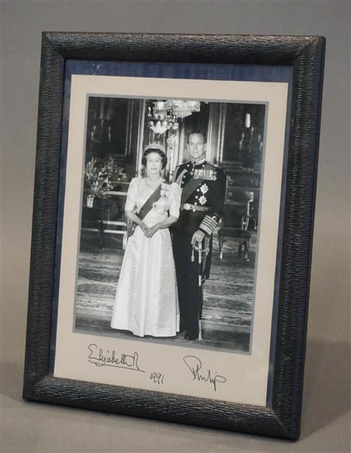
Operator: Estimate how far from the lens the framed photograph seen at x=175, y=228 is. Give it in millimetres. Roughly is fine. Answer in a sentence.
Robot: The camera's distance to the framed photograph seen at x=175, y=228 comes out to 1189 millimetres.
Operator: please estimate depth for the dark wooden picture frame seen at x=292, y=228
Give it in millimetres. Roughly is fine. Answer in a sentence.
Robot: The distance from the camera to the dark wooden picture frame seen at x=292, y=228 is 1155 millimetres.
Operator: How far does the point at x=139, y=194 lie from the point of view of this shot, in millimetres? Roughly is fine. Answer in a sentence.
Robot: The point at x=139, y=194 appears at a camera distance of 1191 millimetres.
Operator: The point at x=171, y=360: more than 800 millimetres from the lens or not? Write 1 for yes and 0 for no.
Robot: 1
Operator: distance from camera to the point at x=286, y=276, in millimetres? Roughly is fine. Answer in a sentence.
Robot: The point at x=286, y=276 is at a depth of 1159 millimetres.
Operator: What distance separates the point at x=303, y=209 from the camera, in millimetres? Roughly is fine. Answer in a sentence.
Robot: The range from the camera to the point at x=303, y=209 is 1153 millimetres.
